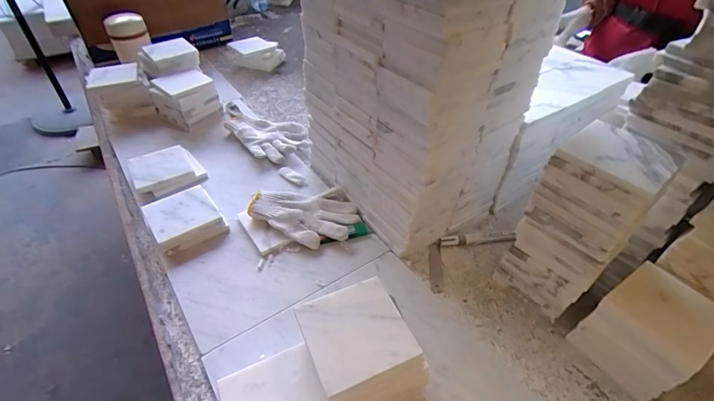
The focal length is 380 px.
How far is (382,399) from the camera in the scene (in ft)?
1.296

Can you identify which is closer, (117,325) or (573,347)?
(573,347)

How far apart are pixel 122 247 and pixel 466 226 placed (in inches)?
60.76

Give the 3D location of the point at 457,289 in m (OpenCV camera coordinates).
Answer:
(0.151, 0.134, 0.572)

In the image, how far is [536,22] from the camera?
45.4cm

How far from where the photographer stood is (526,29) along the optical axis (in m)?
0.447

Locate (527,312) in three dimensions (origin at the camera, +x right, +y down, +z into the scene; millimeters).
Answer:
(241, 159, 541)

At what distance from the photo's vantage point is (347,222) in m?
0.645

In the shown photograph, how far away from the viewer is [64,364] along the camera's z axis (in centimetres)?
128.9

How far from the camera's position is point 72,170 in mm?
2006

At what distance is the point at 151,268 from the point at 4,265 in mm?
1523

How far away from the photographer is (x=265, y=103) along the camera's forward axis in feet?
3.238

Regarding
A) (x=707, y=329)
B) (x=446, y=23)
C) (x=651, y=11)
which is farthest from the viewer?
(x=651, y=11)

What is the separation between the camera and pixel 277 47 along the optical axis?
1.134 m

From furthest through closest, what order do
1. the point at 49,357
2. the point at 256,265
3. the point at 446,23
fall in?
the point at 49,357 > the point at 256,265 > the point at 446,23

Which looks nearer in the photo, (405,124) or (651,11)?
(405,124)

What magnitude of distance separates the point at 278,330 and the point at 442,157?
1.030 feet

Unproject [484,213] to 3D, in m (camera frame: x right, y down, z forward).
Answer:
(0.228, 0.024, 0.683)

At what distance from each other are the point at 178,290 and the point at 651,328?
0.594m

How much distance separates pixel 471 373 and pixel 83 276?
5.457 feet

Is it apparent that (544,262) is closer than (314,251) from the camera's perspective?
Yes

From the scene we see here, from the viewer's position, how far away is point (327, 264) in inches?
23.19

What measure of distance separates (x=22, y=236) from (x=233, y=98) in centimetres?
142.4
